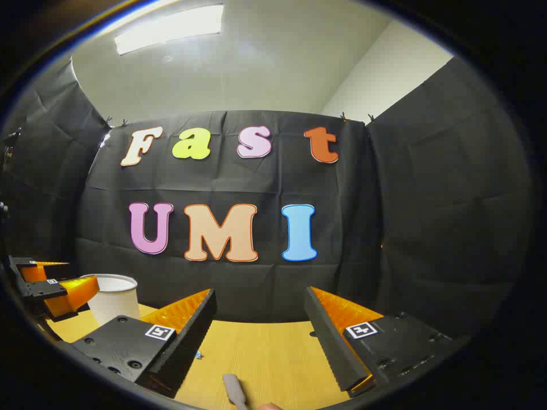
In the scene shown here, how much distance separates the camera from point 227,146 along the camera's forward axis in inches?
43.71

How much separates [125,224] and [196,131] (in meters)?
0.863

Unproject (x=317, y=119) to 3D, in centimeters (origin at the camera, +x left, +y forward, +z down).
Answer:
(-34.9, 126.3, -75.3)

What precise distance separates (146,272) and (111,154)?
3.637ft

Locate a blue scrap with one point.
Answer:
(197,356)

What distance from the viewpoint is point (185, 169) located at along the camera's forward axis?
102.8 centimetres

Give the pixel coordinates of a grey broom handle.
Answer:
[234,389]

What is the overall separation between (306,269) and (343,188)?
1.958 feet

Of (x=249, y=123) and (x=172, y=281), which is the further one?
(x=249, y=123)

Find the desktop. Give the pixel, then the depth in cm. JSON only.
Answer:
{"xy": [273, 347], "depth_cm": 48.4}

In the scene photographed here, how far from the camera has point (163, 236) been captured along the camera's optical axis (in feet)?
2.911

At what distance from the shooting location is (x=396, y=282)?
0.839m

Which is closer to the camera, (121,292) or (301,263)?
(121,292)

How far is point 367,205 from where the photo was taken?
108.6 cm

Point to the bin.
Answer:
(112,299)

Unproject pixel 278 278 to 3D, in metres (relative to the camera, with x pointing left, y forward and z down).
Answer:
(-0.033, 0.901, 0.443)

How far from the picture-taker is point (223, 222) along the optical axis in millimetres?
959

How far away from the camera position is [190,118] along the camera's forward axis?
45.27 inches

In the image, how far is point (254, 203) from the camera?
101.8 cm

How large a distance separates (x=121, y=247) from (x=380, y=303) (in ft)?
5.623

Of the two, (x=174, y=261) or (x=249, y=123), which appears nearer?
(x=174, y=261)
